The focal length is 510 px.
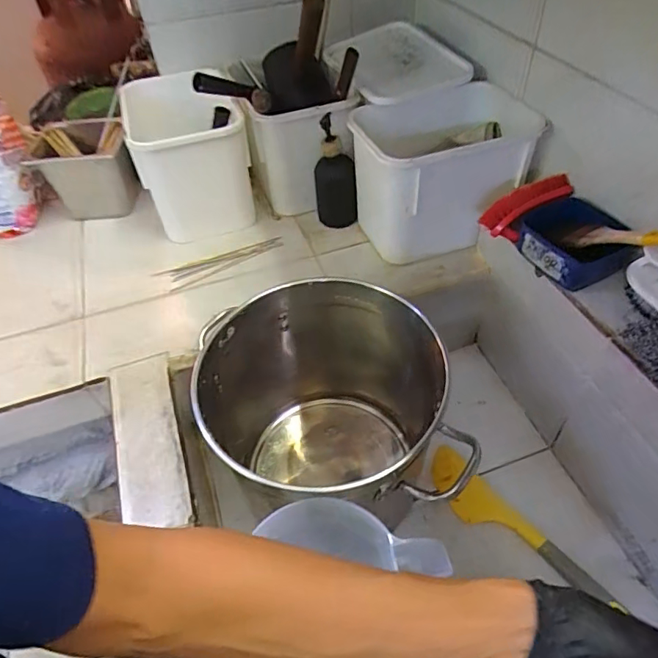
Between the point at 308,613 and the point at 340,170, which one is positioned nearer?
the point at 308,613

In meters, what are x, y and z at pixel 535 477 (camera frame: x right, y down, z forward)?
(0.341, 0.245, 0.840)

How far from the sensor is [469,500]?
31.15 inches

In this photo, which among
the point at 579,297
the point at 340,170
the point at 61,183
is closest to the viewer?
the point at 579,297

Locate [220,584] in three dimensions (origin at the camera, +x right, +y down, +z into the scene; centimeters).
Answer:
(-6.5, 15.4, 30.6)

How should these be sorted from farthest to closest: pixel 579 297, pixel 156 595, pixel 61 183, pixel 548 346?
pixel 61 183, pixel 548 346, pixel 579 297, pixel 156 595

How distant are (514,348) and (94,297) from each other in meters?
0.74

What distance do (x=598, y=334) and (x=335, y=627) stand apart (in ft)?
1.71

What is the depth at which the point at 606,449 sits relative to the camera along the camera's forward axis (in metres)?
0.74

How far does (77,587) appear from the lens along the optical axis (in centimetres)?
26.7

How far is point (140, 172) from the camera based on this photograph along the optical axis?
0.88 metres

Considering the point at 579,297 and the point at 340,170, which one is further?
the point at 340,170

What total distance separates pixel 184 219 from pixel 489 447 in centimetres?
69.5

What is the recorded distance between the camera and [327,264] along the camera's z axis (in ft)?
2.99

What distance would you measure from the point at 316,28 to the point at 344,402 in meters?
0.62

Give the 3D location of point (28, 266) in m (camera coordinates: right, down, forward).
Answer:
(-0.583, -0.120, 0.987)

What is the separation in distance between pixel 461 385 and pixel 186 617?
0.75 metres

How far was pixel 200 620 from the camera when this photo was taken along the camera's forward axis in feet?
0.98

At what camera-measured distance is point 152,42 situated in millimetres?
1117

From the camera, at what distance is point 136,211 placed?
3.413 feet

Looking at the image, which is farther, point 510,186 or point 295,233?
point 295,233

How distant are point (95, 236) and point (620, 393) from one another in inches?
38.21

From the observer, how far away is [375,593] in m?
0.32
